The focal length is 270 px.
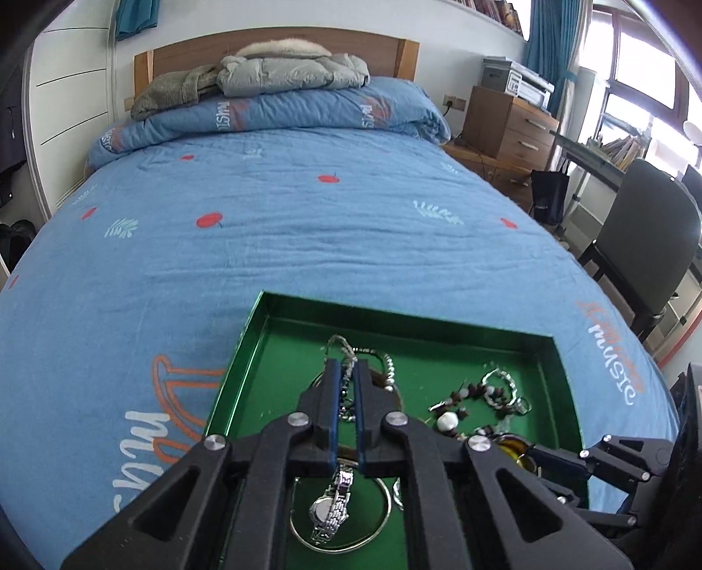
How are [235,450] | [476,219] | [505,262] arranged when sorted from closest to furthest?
1. [235,450]
2. [505,262]
3. [476,219]

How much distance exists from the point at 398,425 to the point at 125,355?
0.840 feet

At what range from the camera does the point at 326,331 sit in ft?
0.78

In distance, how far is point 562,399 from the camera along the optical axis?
0.18m

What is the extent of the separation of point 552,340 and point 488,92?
1691 mm

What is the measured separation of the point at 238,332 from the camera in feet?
0.75

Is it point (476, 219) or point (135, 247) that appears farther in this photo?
point (476, 219)

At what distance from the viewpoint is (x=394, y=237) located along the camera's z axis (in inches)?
14.79

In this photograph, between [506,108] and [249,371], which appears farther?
[506,108]

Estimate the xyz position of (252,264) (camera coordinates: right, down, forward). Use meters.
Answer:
(-0.111, -0.036, 0.298)

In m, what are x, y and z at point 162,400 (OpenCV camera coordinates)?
(-0.152, 0.086, 0.170)

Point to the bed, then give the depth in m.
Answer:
(307, 219), 0.381 m

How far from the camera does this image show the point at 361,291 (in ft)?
0.95

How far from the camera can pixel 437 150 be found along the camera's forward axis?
0.89 metres

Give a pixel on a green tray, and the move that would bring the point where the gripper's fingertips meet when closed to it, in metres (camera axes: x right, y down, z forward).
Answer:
[246,351], offset (-0.078, 0.009, 0.066)

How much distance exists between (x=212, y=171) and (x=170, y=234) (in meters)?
0.27

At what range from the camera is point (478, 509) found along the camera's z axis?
0.151 feet

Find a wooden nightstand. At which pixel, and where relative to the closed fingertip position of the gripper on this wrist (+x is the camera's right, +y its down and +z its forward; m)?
(509, 127), offset (0.915, -0.982, 0.966)

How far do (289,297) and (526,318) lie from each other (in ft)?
0.93

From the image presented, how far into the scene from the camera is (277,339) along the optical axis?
228mm

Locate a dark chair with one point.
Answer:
(645, 246)
